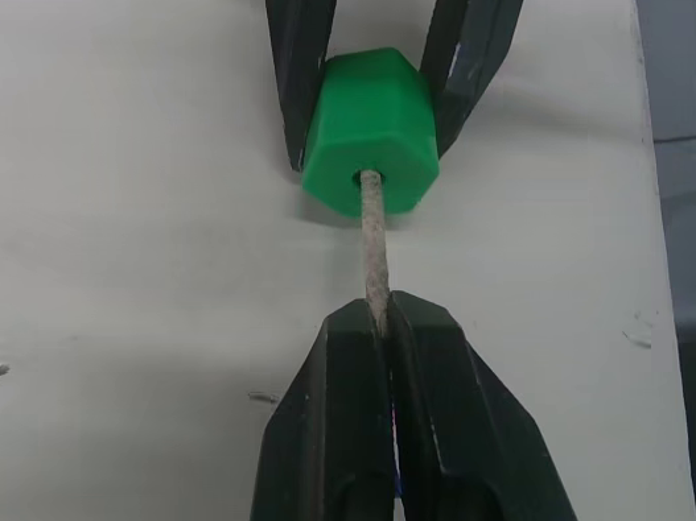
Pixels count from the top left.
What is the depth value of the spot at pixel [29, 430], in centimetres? The spot at pixel [29, 430] sits about 11.1 centimetres away.
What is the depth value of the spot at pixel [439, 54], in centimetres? The spot at pixel [439, 54] sits about 12.7 centimetres away.
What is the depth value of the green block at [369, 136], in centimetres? The green block at [369, 136] sits about 11.1 centimetres away.
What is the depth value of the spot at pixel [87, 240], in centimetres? The spot at pixel [87, 240] sits about 13.0 centimetres away.
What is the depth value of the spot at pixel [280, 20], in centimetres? The spot at pixel [280, 20] sits about 11.7 centimetres away.
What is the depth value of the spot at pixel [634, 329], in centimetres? The spot at pixel [634, 329] sits about 13.9 centimetres away.
